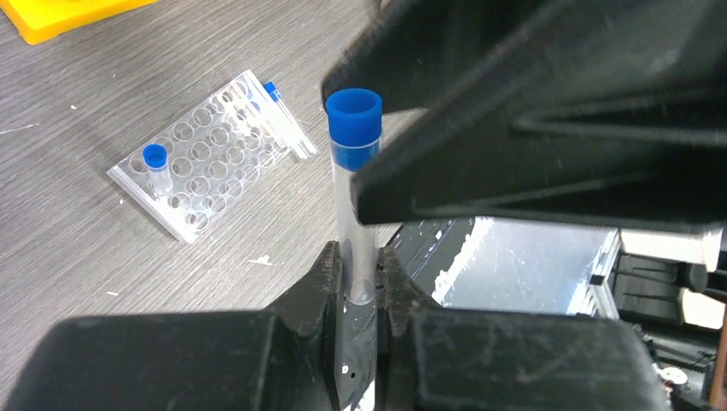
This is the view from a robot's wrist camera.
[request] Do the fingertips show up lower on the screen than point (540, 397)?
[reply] no
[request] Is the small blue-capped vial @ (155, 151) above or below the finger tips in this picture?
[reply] above
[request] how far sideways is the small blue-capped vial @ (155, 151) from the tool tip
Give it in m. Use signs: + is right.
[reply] -0.121
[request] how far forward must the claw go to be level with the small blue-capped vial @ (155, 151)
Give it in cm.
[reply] 8.5
